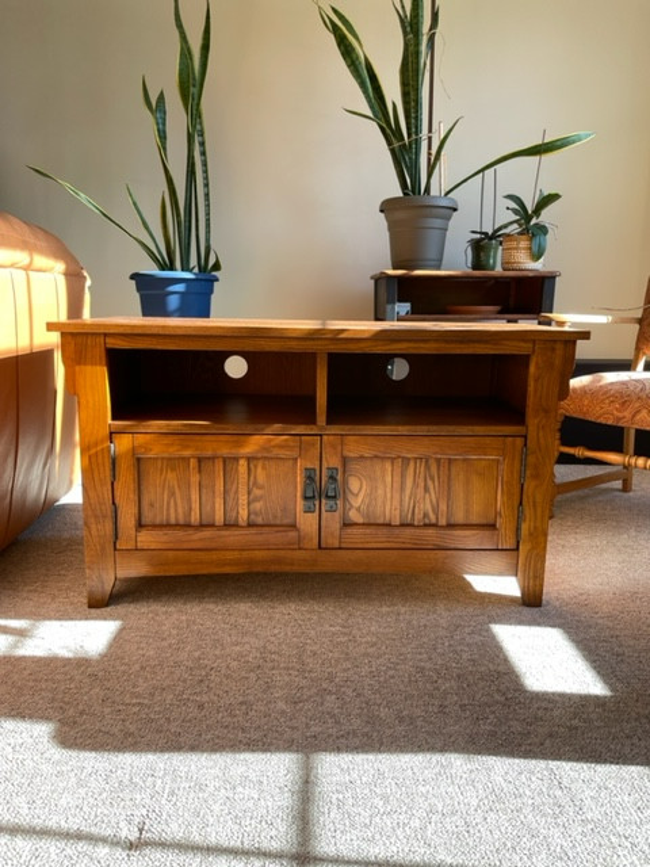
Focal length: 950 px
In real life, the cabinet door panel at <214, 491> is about 0.39 meters long.
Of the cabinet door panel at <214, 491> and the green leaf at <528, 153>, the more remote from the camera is the green leaf.
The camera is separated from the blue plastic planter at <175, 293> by 2.82 meters.
